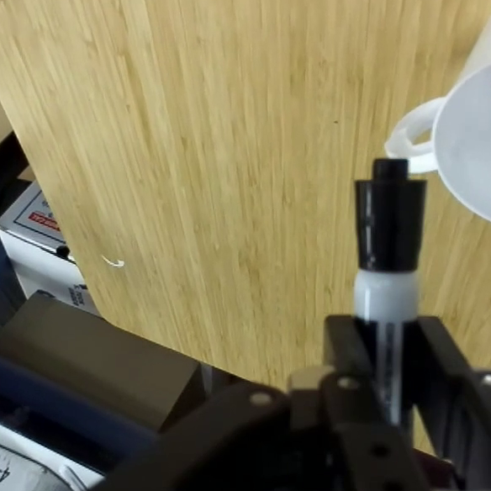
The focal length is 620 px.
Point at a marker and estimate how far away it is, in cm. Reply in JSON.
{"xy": [390, 197], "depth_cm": 15.0}
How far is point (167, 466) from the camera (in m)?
0.100
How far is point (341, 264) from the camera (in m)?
0.415
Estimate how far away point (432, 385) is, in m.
0.153
